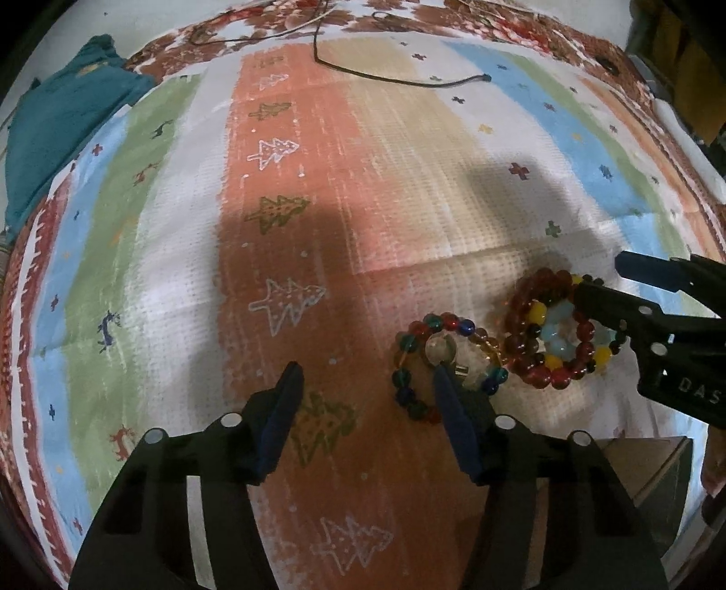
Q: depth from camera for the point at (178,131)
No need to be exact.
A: about 8 in
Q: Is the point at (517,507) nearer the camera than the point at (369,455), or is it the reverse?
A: the point at (517,507)
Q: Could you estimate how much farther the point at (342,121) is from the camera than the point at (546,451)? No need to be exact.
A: about 5 in
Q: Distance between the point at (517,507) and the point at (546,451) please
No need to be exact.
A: about 1 in
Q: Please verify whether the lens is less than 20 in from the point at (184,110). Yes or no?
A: yes
